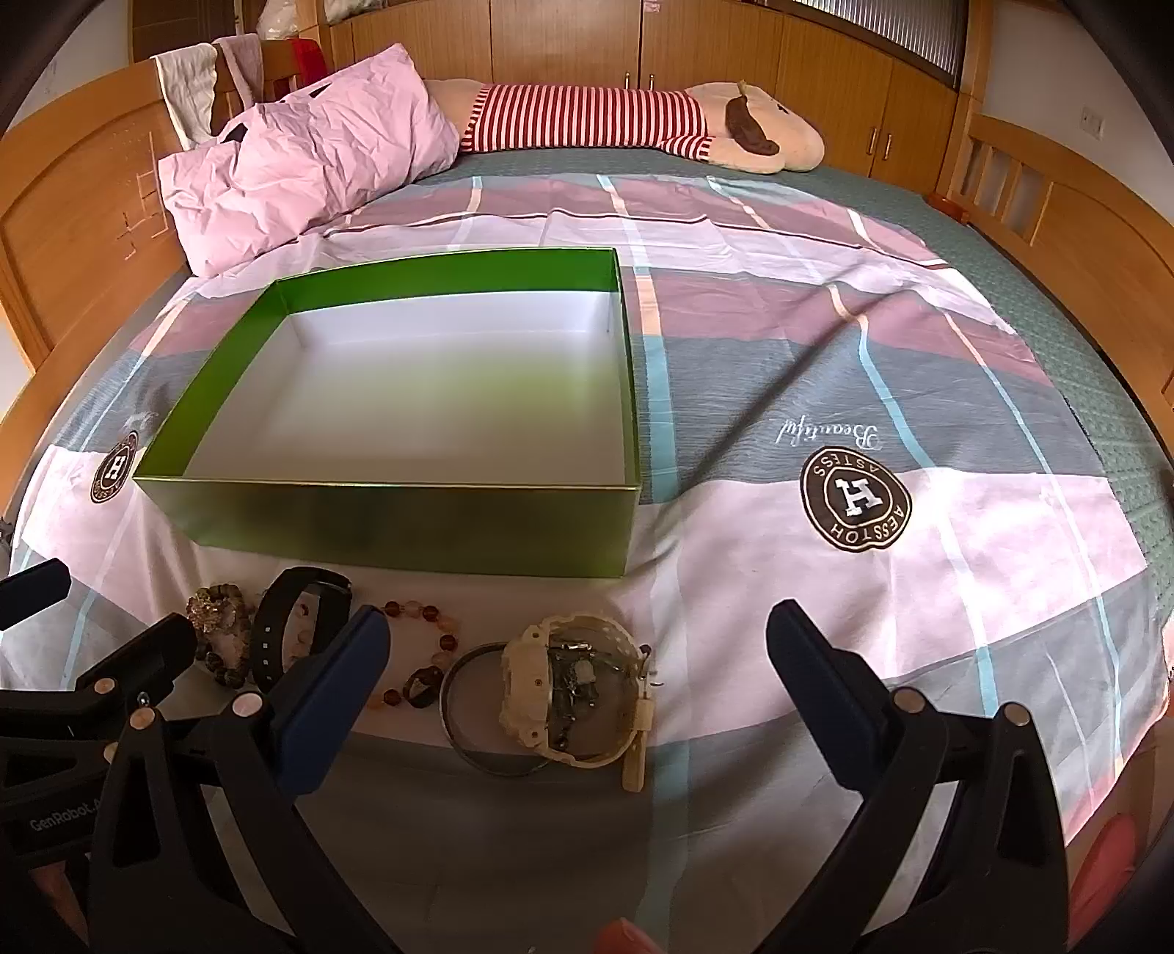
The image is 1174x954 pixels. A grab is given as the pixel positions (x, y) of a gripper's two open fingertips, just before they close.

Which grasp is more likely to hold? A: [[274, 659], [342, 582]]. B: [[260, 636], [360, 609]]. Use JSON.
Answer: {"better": "B", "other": "blocked"}

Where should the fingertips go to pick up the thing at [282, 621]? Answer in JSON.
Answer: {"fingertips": [[249, 688], [368, 600]]}

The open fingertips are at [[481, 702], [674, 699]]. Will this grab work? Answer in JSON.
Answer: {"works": true}

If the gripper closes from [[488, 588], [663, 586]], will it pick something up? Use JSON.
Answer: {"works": false, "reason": "misses"}

